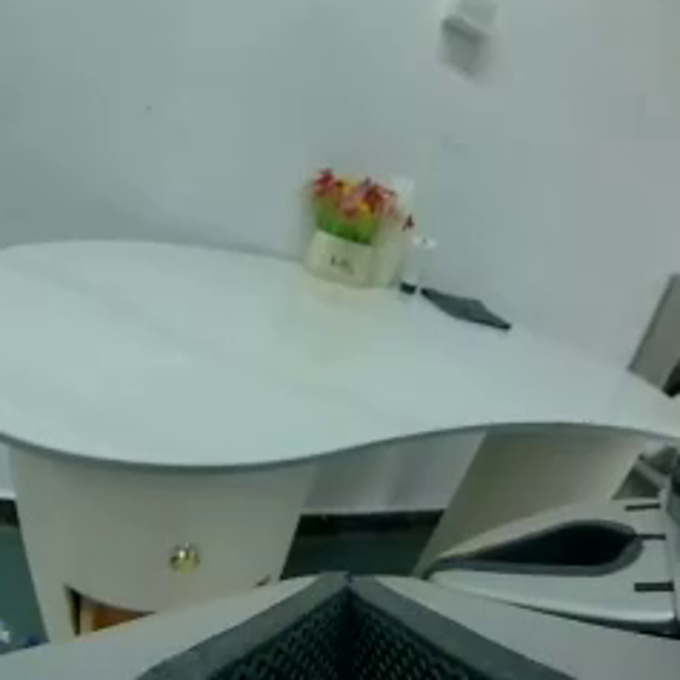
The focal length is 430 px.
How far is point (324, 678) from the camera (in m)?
0.087
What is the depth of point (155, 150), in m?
0.646
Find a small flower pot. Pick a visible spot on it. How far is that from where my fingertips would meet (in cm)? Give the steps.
Where the fingertips would meet: at (363, 564), depth: about 11.0 cm
Small flower pot: at (335, 258), depth: about 73.5 cm
Forward = object depth - fingertip depth = 73.5 - 11.0 = 62.5 cm
Right of the fingertips: about -0.6 cm
Down from the fingertips: about -24.0 cm
Total distance = sqrt(forward^2 + right^2 + down^2) = sqrt(62.5^2 + (-0.6)^2 + (-24.0)^2) = 67.0 cm
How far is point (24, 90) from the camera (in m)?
0.534
